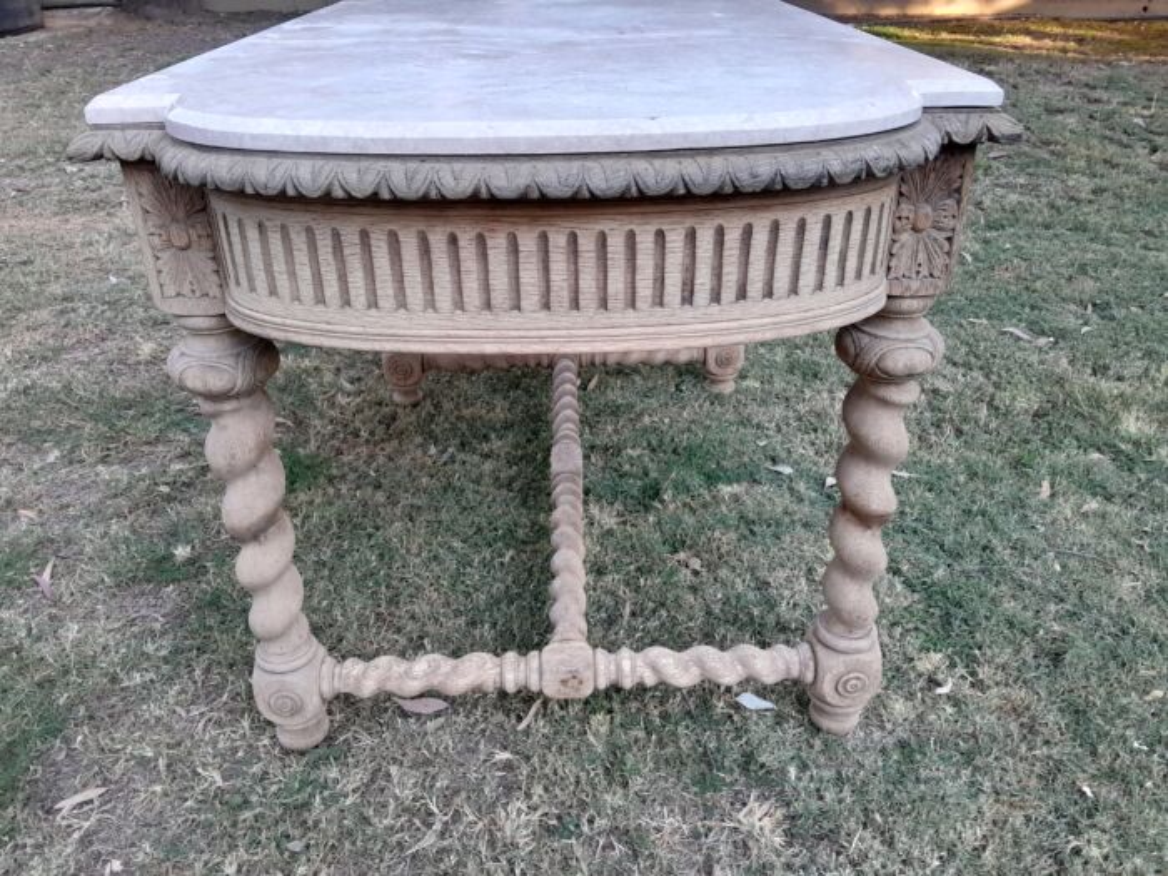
Need the carved rosette medallion at pixel <176, 242>'s length.
1: 16 cm 2: 23 cm
1
